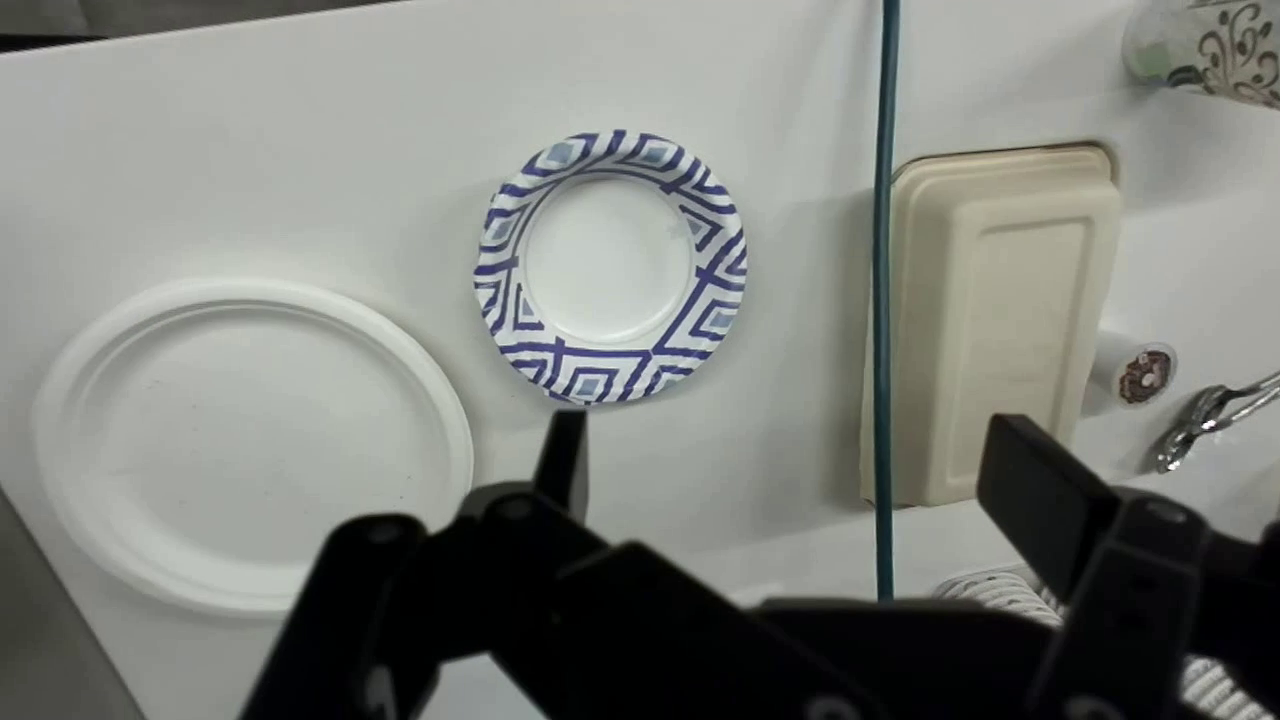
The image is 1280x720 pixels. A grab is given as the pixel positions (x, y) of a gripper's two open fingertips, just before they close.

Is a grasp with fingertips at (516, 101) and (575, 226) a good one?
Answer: Yes

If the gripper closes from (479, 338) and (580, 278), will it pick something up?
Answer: Yes

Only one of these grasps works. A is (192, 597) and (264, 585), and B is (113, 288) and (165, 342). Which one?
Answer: B

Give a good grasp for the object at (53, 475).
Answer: [[35, 353], [125, 389]]

